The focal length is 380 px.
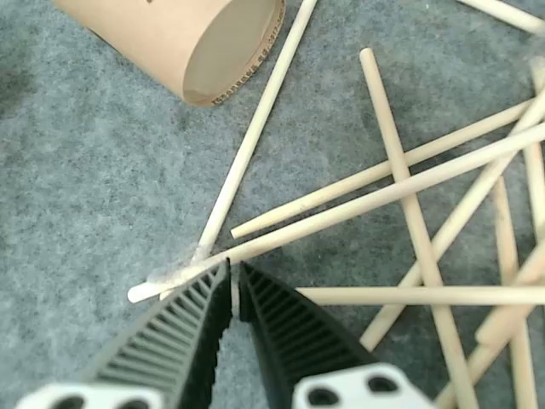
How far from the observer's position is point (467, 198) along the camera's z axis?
137mm

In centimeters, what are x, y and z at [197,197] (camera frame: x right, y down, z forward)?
(-2.9, -0.4, 14.9)

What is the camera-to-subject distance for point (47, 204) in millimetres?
155

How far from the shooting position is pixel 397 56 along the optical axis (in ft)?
0.50

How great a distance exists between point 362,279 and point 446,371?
41 mm

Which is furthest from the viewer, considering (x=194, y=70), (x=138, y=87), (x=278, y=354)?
(x=138, y=87)

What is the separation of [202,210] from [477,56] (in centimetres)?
12.1

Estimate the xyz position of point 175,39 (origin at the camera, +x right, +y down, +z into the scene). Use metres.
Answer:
(-0.030, -0.051, 0.118)

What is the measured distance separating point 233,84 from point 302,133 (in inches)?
1.27

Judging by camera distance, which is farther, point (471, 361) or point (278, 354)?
point (471, 361)

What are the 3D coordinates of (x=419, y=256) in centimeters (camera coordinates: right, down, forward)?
(5.1, 1.7, 13.4)

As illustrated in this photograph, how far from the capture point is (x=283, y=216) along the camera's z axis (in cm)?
14.3

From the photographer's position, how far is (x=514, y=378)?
12.8cm

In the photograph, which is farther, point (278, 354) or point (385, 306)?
point (385, 306)

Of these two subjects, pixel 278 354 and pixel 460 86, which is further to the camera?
pixel 460 86

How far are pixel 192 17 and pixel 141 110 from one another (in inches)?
2.19

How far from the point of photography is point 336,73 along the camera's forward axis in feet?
0.50

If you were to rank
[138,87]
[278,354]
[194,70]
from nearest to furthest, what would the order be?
[278,354]
[194,70]
[138,87]

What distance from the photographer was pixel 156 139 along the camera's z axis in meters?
0.15

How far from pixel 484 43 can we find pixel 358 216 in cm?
8.3

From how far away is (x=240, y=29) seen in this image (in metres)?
0.13

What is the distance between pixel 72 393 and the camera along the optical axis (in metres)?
0.07

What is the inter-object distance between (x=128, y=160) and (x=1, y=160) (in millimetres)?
55
